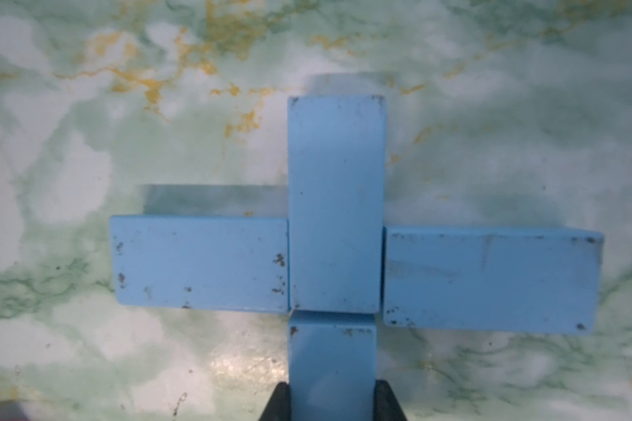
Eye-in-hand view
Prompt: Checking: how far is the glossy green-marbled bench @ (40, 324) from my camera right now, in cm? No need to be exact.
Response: Roughly 12cm.

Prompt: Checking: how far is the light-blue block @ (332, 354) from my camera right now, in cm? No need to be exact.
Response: Roughly 9cm.

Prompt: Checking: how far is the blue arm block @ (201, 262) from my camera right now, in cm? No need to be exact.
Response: Roughly 9cm.

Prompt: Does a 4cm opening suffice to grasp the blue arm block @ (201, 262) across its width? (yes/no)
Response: Yes.

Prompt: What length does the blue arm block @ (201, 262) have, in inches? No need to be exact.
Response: I'd guess 2in.

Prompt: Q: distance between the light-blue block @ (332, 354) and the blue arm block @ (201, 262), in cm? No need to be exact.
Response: I get 5cm.

